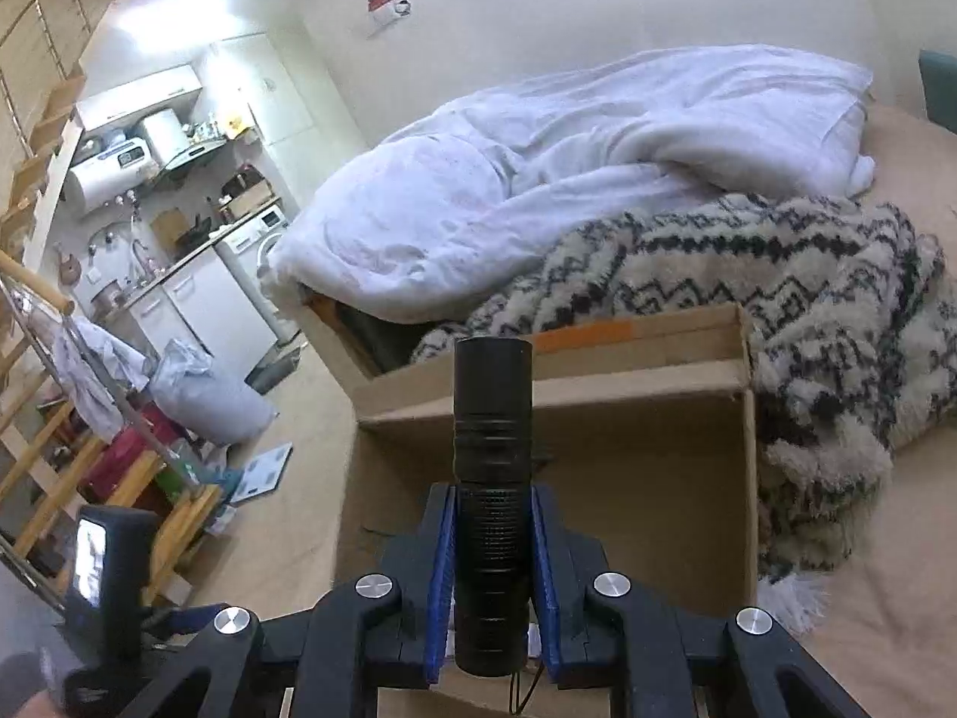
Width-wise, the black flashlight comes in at 17 mm.
